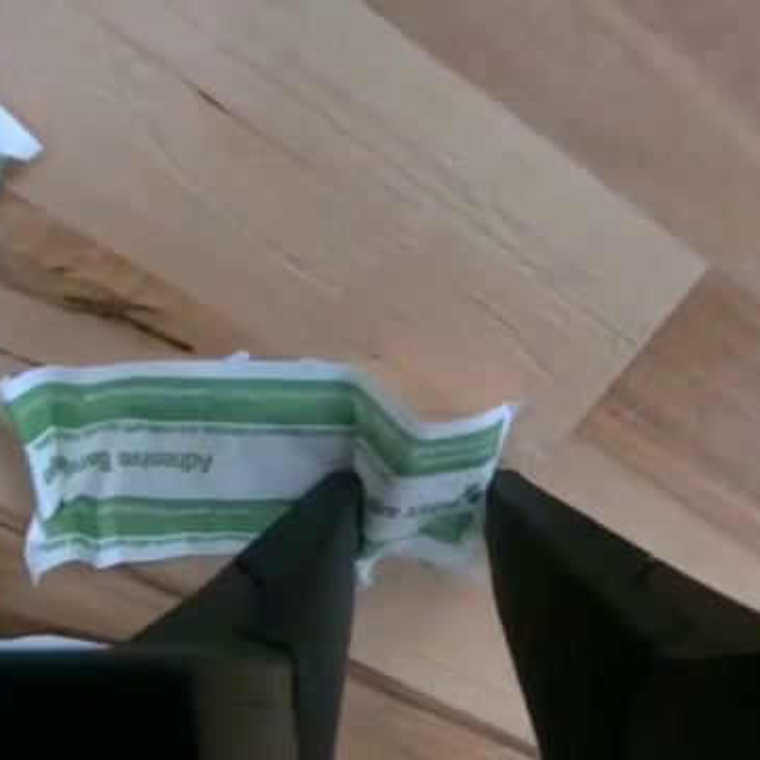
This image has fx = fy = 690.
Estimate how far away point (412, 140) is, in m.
0.071
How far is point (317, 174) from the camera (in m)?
0.071
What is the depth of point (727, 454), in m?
0.092
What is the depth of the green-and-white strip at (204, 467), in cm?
8.5
